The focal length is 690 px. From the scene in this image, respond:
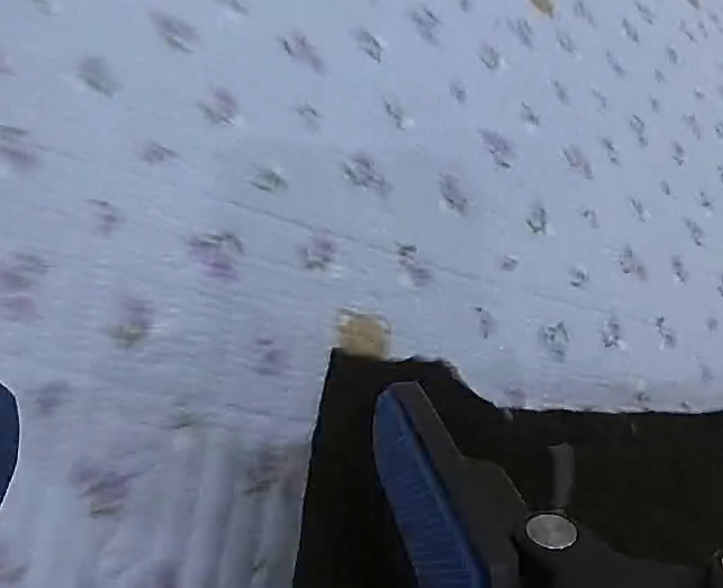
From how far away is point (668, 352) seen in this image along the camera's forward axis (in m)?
0.312

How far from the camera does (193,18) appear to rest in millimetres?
234

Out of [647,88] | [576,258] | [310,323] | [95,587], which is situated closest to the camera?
[95,587]

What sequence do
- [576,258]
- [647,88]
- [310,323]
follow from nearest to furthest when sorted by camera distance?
[310,323]
[576,258]
[647,88]

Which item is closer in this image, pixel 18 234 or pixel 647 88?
pixel 18 234

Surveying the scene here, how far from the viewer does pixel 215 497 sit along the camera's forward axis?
194 millimetres

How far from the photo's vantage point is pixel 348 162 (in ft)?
0.816

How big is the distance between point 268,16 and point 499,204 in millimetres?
119

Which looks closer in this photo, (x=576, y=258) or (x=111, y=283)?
(x=111, y=283)

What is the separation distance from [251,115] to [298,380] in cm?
9.3

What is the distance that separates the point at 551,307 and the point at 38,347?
0.640ft

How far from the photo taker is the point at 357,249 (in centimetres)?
24.0

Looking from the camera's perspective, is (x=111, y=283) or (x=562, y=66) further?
(x=562, y=66)

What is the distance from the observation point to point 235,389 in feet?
0.675

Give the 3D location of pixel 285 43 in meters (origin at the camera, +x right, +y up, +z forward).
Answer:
(-0.027, 0.095, 0.251)

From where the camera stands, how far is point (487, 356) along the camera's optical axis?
0.838 ft

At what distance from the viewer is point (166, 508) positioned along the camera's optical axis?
186mm

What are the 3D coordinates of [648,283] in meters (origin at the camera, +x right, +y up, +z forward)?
(0.140, 0.002, 0.317)

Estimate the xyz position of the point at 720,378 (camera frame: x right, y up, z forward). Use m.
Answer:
(0.190, -0.048, 0.329)

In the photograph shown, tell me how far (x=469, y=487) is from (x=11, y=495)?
0.132m

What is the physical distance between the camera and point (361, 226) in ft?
0.800

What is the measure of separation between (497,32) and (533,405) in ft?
0.573

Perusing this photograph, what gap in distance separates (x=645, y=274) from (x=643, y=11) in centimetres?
19.4
